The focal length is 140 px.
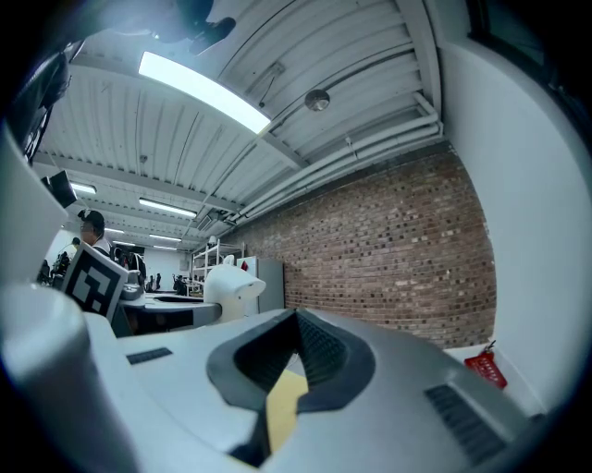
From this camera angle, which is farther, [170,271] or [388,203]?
[170,271]

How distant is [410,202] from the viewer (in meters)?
1.208

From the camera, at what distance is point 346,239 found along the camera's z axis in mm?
1623

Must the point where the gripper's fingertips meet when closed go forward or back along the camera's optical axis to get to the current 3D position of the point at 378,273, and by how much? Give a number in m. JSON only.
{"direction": "forward", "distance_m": 1.222}

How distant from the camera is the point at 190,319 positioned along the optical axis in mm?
145

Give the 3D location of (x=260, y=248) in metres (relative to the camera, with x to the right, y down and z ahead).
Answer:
(-0.734, 0.199, 2.668)

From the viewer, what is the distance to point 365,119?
48.02 inches

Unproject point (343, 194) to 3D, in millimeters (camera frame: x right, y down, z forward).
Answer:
(593, -566, 1728)

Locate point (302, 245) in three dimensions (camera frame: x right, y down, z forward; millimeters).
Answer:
(71, 108, 2021)

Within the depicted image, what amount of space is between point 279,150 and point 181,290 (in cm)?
627.2

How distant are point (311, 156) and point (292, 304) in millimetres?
2184

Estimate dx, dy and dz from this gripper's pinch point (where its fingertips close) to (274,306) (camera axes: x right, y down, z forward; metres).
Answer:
(-0.330, 0.919, 1.746)

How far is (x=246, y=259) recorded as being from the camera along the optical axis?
6.097ft

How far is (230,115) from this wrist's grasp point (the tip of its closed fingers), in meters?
1.417

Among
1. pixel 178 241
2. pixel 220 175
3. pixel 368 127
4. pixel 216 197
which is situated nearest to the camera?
pixel 368 127

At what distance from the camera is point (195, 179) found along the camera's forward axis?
198.0 cm

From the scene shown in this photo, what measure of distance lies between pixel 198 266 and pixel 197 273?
0.253m

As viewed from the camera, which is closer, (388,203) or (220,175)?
(388,203)

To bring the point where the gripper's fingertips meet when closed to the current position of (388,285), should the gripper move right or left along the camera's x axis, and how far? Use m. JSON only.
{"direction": "right", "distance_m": 0.928}

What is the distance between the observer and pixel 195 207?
285.1 cm

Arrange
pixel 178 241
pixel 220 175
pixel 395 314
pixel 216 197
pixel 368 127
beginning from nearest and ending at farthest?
1. pixel 395 314
2. pixel 368 127
3. pixel 220 175
4. pixel 216 197
5. pixel 178 241

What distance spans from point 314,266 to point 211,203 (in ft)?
7.532

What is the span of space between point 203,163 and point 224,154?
1.297ft

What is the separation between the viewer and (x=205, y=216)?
10.073 feet

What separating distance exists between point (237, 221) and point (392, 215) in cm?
289.3

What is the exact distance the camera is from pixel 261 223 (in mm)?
2786

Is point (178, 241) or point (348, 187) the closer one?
point (348, 187)
